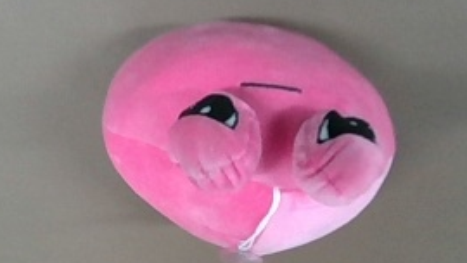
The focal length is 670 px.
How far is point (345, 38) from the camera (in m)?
0.501
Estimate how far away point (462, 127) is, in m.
0.520
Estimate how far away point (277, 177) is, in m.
0.372
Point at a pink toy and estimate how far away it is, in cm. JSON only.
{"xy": [241, 127], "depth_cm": 33.5}
